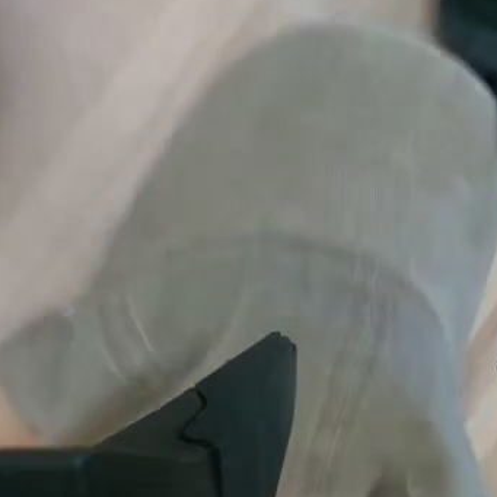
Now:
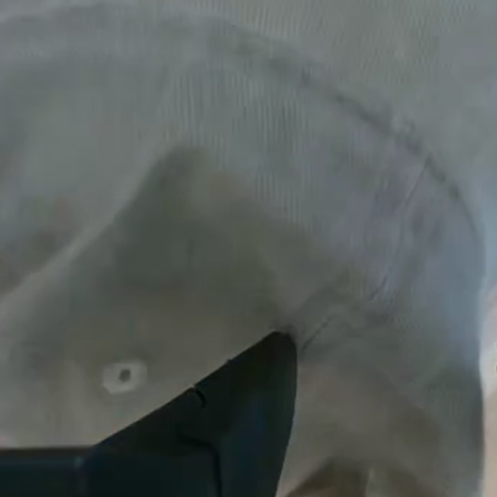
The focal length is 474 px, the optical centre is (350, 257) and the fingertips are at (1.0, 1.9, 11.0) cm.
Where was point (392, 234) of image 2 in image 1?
[365, 314]
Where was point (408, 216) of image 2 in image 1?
[375, 302]
